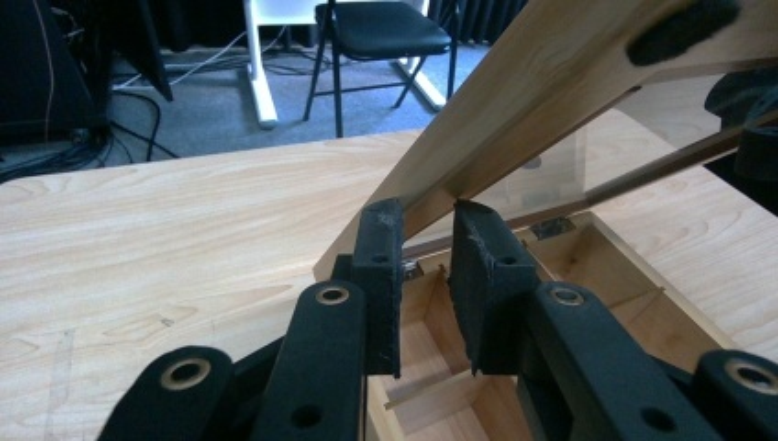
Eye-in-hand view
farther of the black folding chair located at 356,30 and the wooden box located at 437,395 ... the black folding chair
